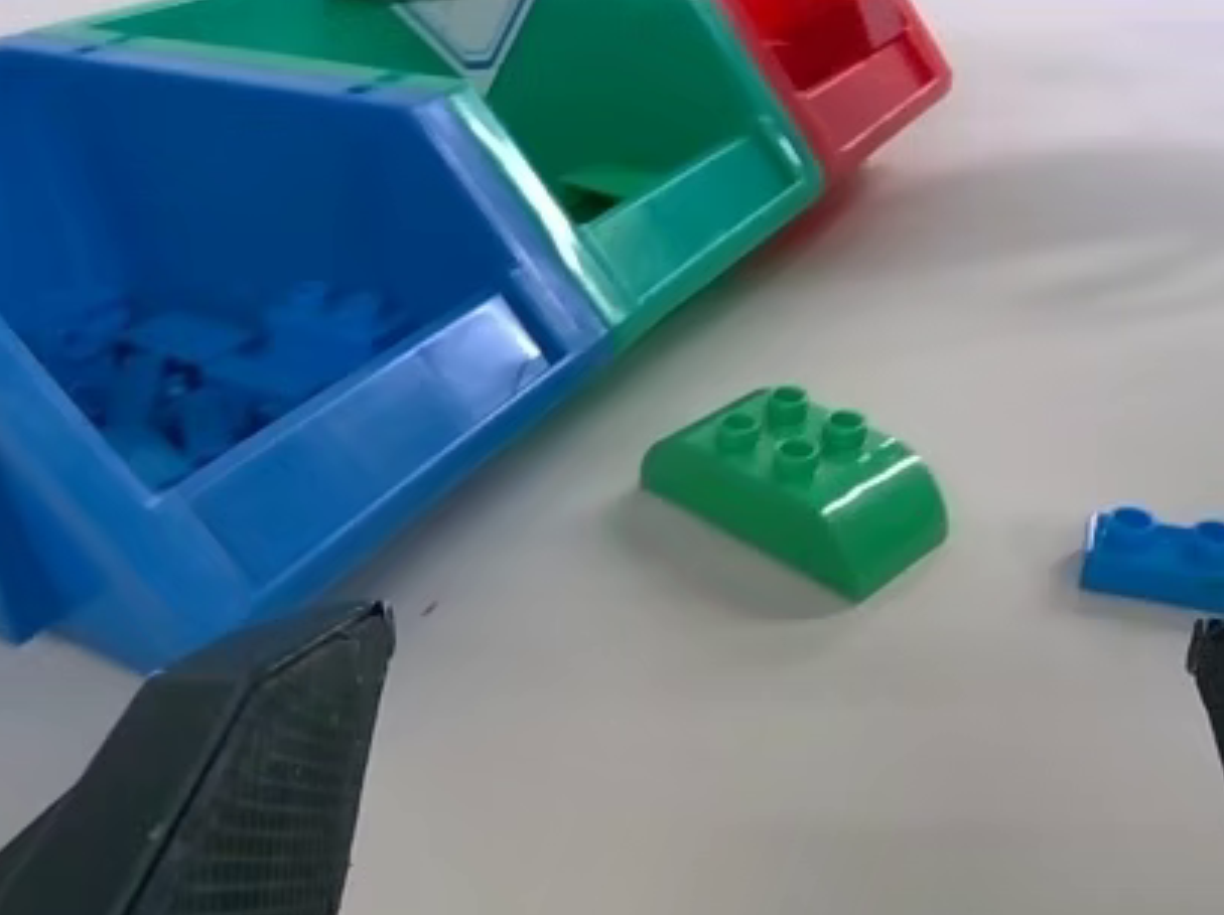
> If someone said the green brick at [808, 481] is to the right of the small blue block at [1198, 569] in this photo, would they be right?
No
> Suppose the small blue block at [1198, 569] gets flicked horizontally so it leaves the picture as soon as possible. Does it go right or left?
Right
